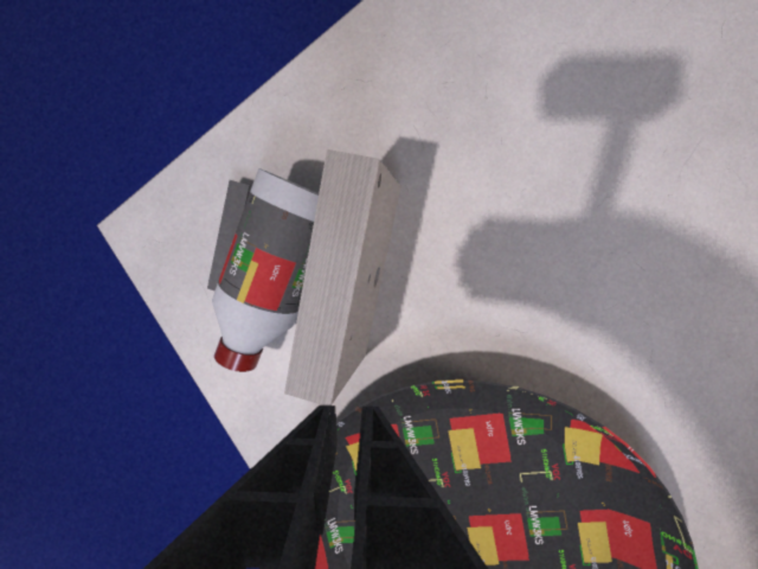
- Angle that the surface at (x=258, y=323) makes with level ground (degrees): 33°
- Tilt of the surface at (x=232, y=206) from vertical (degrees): 90°
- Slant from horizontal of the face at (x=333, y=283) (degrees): 0°
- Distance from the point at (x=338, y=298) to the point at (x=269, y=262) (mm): 59 mm
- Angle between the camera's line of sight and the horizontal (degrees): 77°
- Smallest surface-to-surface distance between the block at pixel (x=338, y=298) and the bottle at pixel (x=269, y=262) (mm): 5 mm
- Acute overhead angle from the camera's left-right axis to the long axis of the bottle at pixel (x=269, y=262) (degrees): 66°
